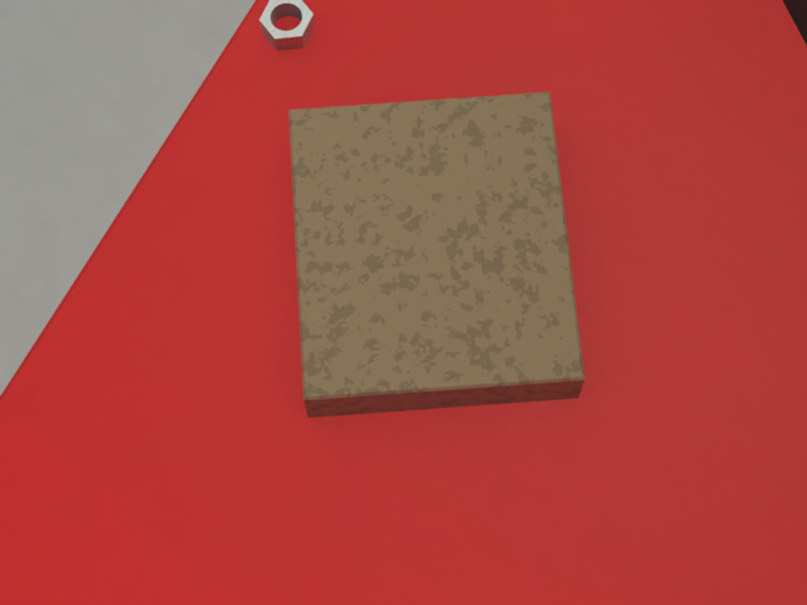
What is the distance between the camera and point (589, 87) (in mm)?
511

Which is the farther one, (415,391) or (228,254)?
(228,254)

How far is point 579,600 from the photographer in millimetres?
450

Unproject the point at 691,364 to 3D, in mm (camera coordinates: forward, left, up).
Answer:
(476, -91, -20)

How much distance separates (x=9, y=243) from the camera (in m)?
1.492

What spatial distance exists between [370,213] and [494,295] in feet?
0.155

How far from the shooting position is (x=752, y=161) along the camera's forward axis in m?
0.501

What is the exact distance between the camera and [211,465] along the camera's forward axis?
1.528ft

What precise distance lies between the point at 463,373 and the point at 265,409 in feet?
0.213

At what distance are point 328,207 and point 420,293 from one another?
0.135 ft

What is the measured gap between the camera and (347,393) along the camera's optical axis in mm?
452

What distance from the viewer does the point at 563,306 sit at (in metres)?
0.461

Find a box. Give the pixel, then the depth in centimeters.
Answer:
(432,256), 46.7 centimeters

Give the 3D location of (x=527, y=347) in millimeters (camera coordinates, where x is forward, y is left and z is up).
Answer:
(457, -38, -14)

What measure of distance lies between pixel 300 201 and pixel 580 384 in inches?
4.13

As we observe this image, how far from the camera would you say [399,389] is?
452 millimetres
